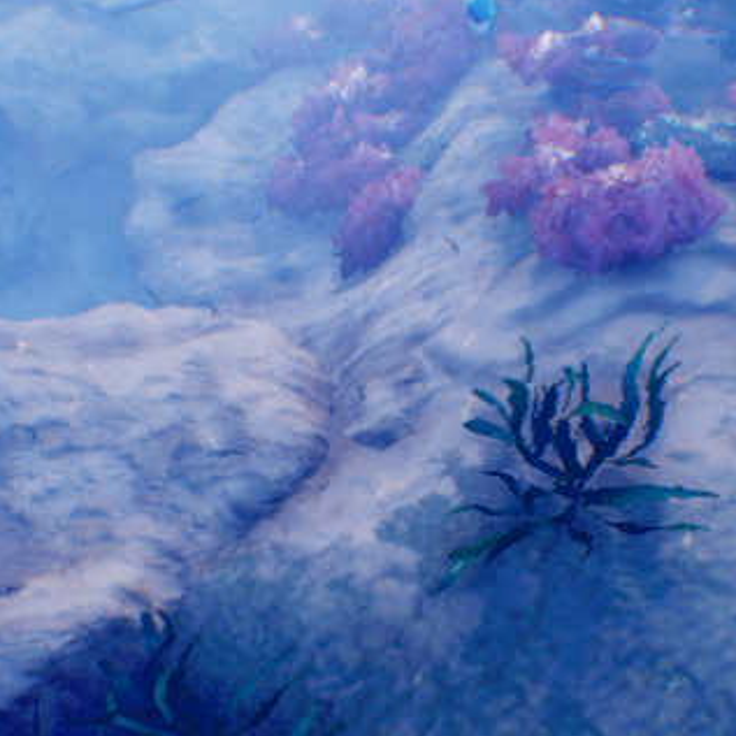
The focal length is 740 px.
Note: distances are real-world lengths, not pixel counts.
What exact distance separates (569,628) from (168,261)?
9380 mm

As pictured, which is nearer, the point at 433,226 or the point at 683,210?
the point at 683,210

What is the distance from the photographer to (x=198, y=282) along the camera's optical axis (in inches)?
441

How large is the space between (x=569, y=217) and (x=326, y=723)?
16.0ft

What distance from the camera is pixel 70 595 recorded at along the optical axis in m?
5.36

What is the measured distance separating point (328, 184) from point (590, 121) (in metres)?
3.90

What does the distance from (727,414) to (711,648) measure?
196cm

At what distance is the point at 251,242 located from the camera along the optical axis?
40.6 ft

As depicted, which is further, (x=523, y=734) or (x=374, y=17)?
(x=374, y=17)

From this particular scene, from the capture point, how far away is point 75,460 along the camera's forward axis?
653 cm

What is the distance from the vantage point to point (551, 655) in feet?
14.1

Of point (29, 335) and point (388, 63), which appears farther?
point (388, 63)

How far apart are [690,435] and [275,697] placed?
342 cm

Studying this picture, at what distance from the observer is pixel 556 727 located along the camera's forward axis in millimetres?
3951

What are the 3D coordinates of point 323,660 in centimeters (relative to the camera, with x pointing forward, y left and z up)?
(487, 30, -203)

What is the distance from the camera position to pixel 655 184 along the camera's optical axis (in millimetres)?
6760

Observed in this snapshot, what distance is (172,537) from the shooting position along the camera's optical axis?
6.09 metres

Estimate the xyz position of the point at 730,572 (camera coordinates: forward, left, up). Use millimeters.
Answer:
(4354, -2188, -1250)

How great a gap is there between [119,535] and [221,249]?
6.86 m

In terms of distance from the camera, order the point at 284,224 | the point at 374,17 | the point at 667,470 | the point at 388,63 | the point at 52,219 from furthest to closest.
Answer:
the point at 52,219 > the point at 374,17 > the point at 388,63 > the point at 284,224 > the point at 667,470

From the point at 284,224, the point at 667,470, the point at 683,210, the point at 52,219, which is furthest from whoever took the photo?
the point at 52,219

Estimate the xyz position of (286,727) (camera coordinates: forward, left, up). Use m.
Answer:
(4.58, 0.53, -2.37)

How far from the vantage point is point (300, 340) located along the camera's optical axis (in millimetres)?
8937
